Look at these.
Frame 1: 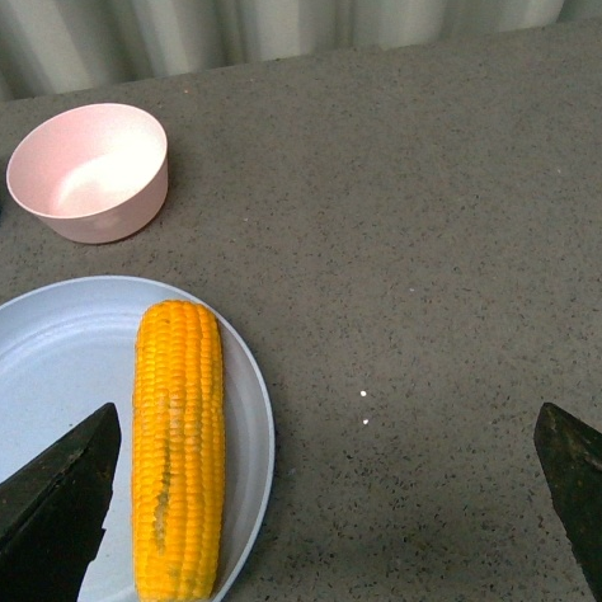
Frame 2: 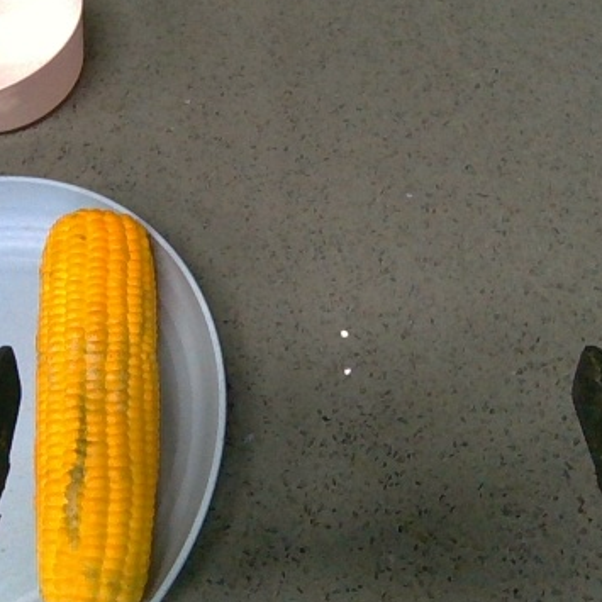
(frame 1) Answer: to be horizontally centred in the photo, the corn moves right.
